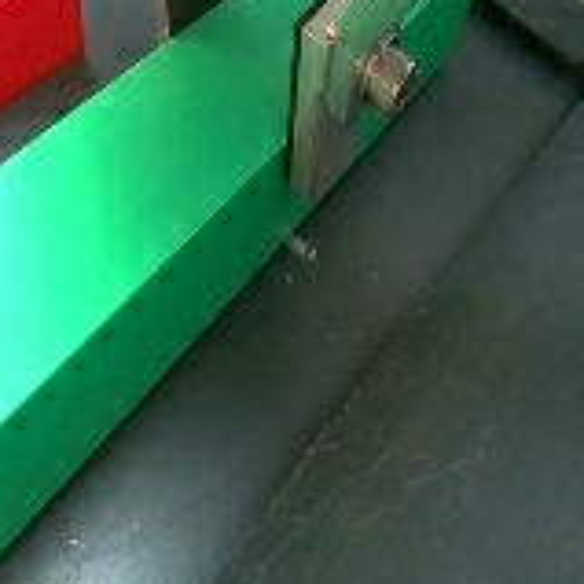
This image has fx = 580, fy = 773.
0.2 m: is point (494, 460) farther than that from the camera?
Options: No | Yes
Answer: No
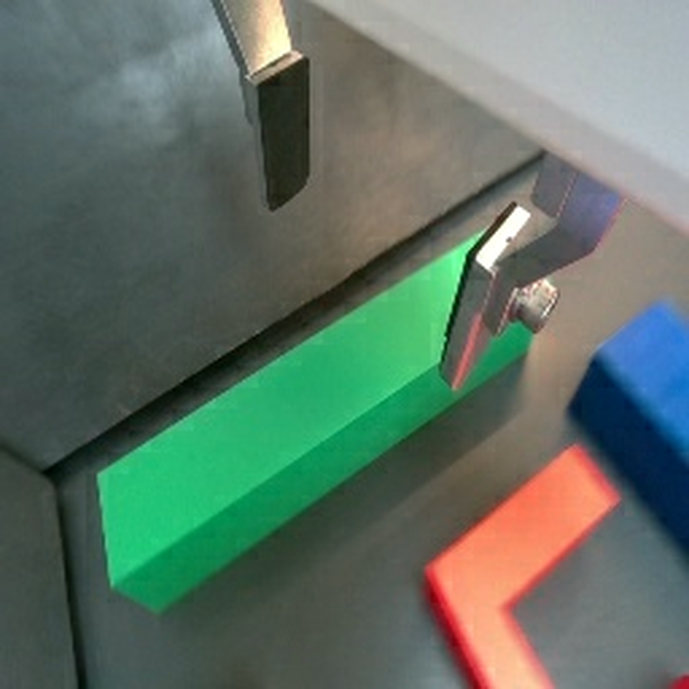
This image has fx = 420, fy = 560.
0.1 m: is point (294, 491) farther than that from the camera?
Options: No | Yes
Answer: Yes
